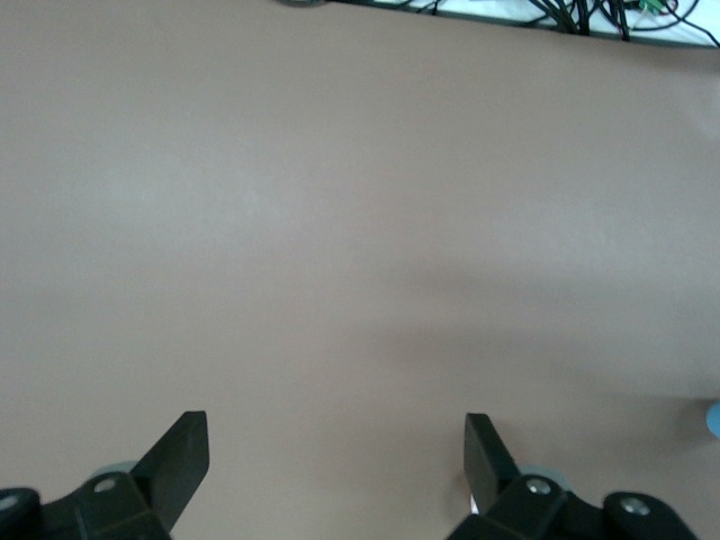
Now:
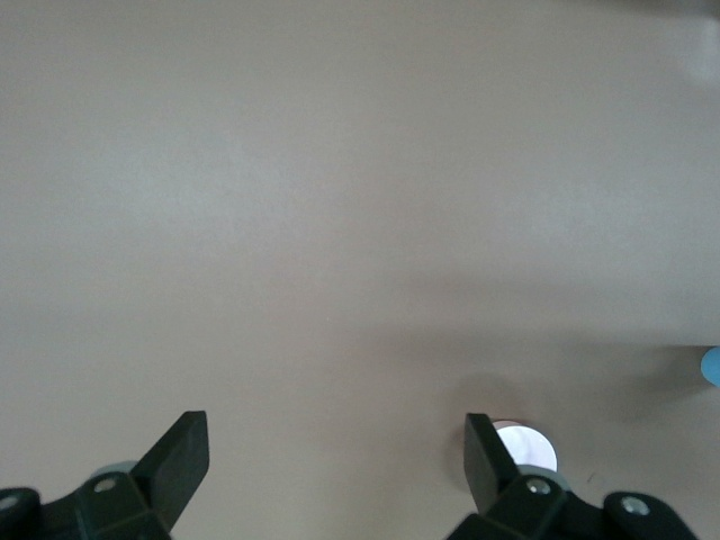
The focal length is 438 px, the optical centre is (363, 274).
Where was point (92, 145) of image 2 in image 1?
[106, 180]
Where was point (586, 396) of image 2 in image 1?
[589, 444]
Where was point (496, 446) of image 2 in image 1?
on the gripper
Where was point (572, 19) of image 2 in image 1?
[586, 72]
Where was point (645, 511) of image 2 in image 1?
on the gripper
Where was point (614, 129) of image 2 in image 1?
[625, 181]
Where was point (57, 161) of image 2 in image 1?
[71, 194]
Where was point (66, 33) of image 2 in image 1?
[86, 70]
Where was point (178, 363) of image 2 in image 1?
[182, 399]
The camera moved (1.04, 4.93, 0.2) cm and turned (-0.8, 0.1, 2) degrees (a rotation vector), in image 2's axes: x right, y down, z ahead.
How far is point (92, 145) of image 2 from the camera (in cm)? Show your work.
Same point in image 1: (106, 180)
Lens distortion: small
Without the rotation = (106, 180) rotated by (0.8, -0.1, -2) degrees = (101, 183)
Shift in y = 183 - 145 = 38 px
Pixels from centre = 183 - 274 = -91 px
Depth = (focal length * move down - pixels from centre * move ahead) / shift = (438 * 4.93 - (-91) * 0.2) / 38 = (2159.34 - (-18.2)) / 38 = 2177.54 / 38 = 57.3 cm
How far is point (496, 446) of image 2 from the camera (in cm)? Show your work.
Same point in image 1: it moves with the camera, so can't triangulate
Estimated depth: about 12.7 cm
